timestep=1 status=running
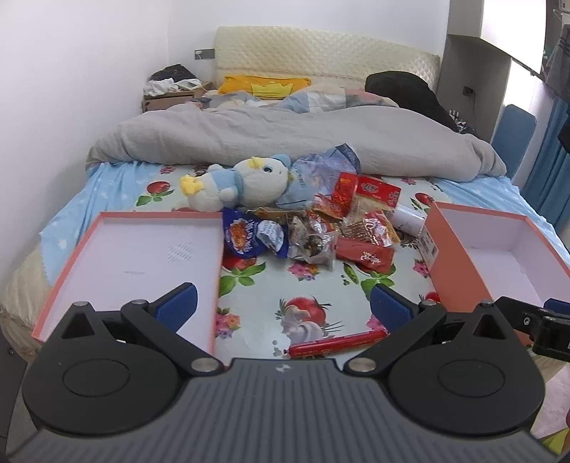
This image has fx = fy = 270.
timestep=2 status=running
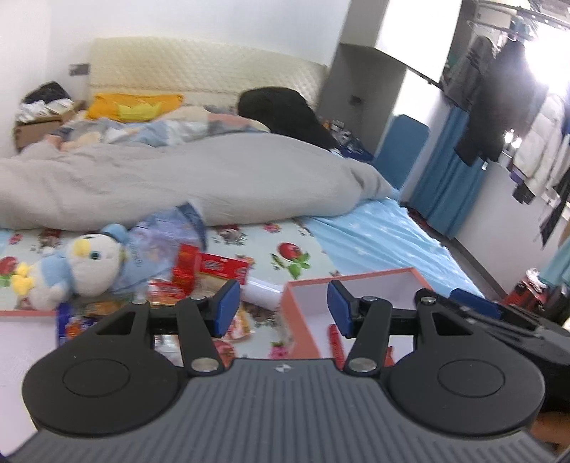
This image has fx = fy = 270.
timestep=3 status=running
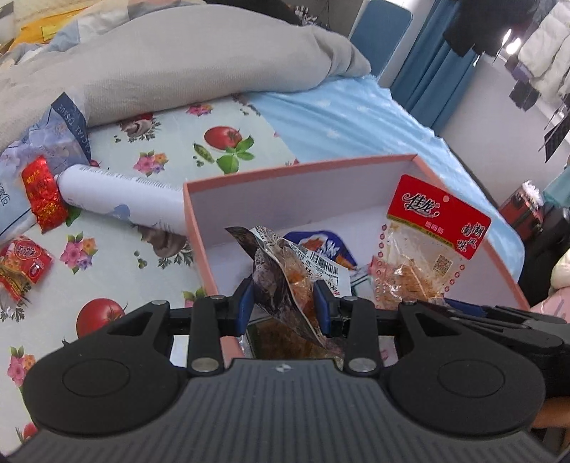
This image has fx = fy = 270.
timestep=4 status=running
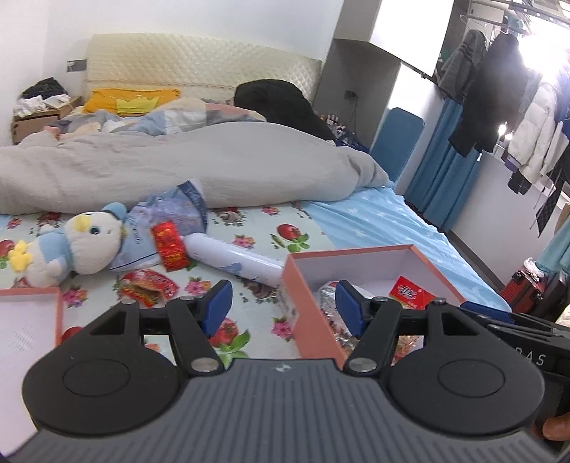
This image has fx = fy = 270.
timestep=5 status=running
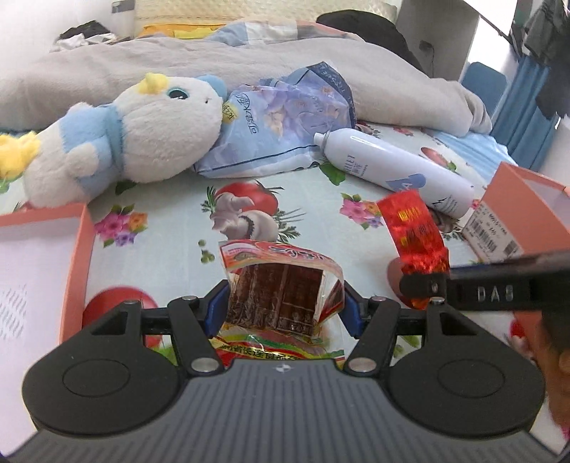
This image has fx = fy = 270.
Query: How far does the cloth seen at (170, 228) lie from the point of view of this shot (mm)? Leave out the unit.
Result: 228
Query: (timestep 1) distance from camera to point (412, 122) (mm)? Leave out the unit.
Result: 947
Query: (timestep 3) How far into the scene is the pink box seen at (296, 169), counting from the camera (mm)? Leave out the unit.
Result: 276
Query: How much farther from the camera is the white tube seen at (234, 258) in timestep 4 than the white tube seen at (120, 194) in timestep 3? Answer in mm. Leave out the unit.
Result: 247
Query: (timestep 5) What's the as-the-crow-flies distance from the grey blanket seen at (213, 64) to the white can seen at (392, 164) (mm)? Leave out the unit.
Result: 351
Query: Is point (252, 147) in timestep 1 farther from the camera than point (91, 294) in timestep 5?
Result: Yes.
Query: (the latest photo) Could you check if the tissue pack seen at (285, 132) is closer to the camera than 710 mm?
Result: Yes.
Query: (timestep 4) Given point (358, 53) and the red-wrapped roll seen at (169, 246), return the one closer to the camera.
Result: red-wrapped roll seen at (169, 246)
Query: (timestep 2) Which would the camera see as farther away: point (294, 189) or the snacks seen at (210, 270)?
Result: point (294, 189)
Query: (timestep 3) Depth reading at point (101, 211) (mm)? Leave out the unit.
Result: 277
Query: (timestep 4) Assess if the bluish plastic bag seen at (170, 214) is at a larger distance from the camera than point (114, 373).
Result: Yes.
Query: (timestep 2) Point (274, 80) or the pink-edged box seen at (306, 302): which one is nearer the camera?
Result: pink-edged box seen at (306, 302)
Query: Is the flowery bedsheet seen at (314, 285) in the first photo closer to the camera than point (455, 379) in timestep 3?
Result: No.
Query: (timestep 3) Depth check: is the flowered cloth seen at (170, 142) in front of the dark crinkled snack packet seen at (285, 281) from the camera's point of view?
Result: No.
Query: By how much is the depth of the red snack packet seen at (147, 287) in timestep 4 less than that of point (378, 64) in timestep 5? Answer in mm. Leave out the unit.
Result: 194
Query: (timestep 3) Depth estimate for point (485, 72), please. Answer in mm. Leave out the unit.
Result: 1370
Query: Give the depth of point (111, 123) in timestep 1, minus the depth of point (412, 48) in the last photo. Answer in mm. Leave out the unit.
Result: -345
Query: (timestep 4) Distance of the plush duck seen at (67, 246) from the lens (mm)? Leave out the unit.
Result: 360
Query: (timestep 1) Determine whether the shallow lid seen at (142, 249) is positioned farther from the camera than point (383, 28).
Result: No.
